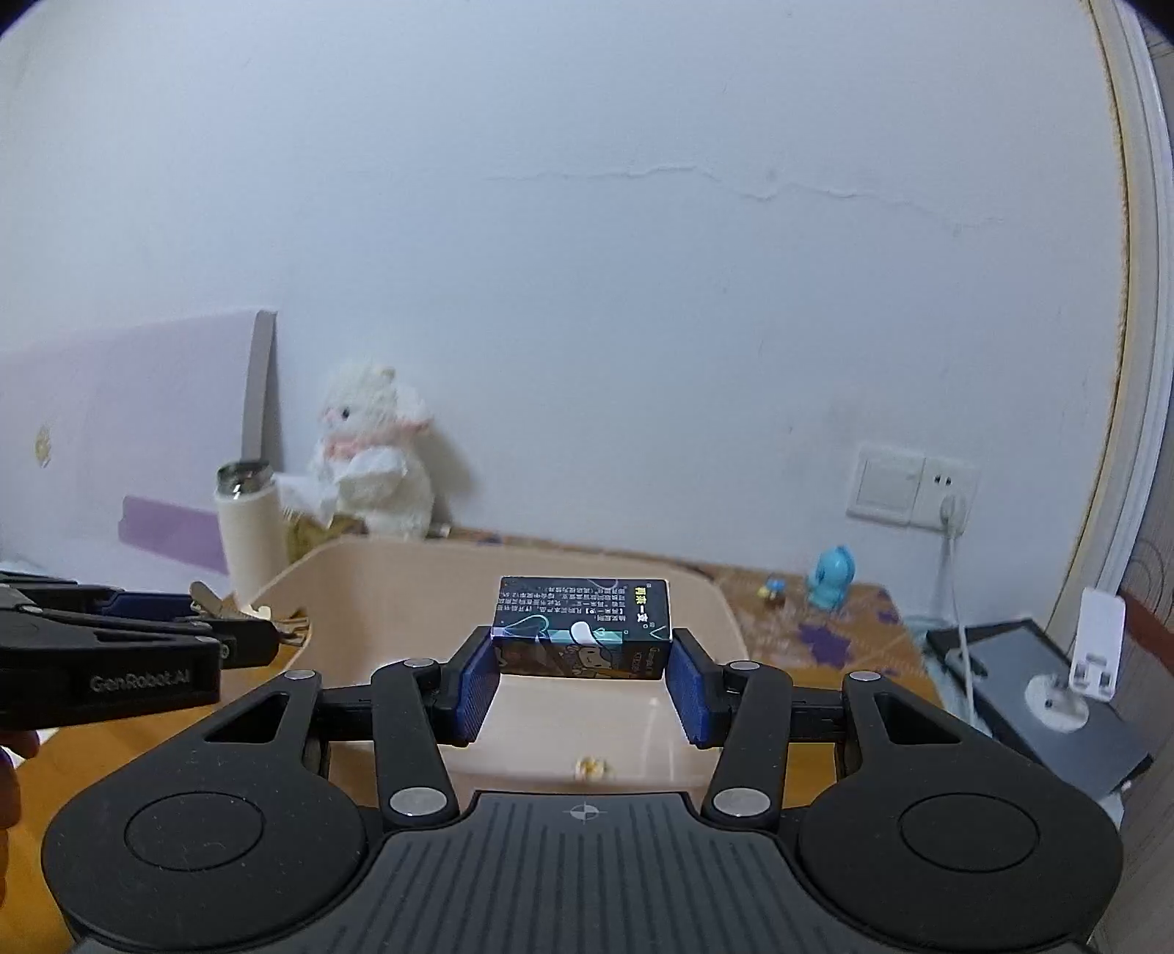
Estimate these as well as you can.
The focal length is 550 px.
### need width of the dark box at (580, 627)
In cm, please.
2.6 centimetres

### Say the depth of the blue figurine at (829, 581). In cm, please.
56.5 centimetres

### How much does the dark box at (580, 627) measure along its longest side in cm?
4.4 centimetres

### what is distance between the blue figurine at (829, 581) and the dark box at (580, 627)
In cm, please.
51.3 centimetres

